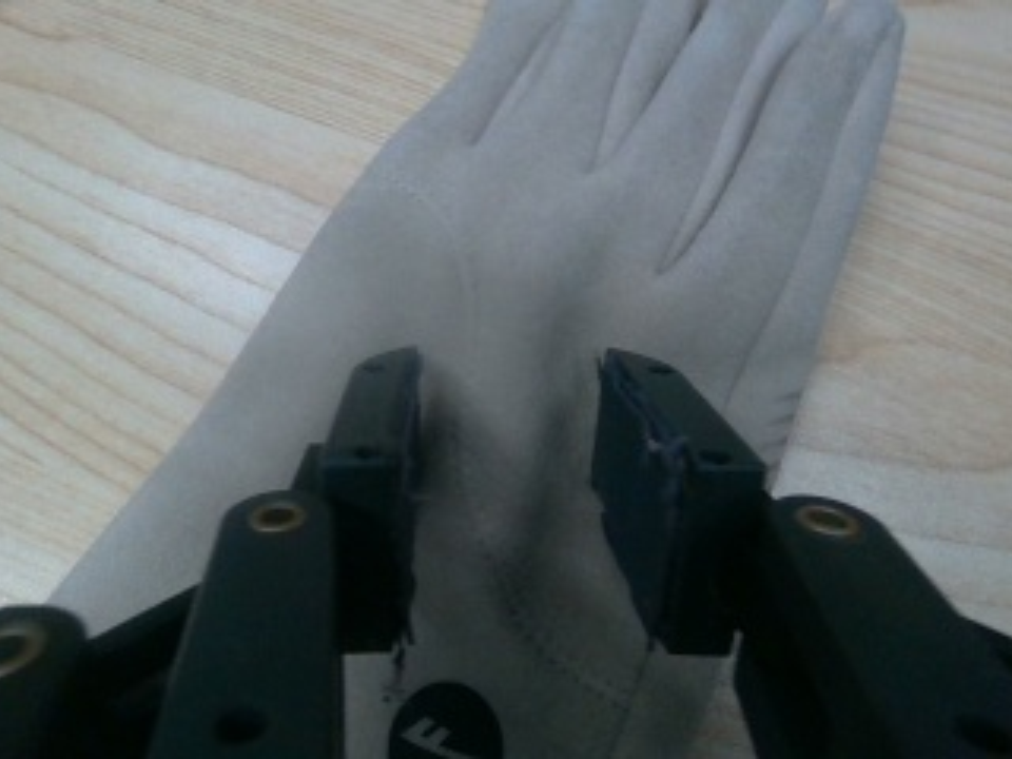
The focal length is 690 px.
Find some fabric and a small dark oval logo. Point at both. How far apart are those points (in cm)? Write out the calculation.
Fabric: pixel (608, 203), depth ~ 10.9 cm
Small dark oval logo: pixel (444, 725), depth ~ 8.3 cm
Offset in the image plane ~ 7.5 cm
Depth offset = 10.9 - 8.3 = 2.6 cm
Straight-line distance = sqrt(offset in the image plane**2 + depth offset**2) = sqrt(7.5**2 + 2.6**2) = 7.9 cm
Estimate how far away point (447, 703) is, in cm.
8.4
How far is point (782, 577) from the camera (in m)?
0.060
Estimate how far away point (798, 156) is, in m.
0.113
